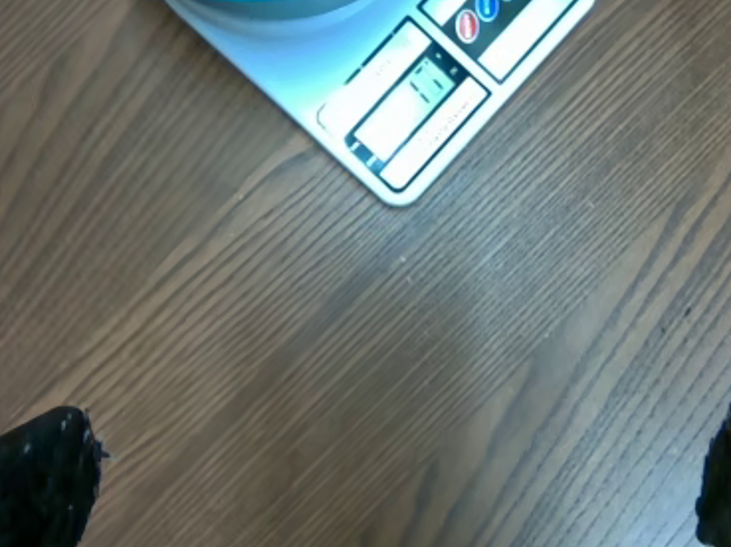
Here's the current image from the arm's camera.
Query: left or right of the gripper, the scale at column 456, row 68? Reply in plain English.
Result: The answer is right.
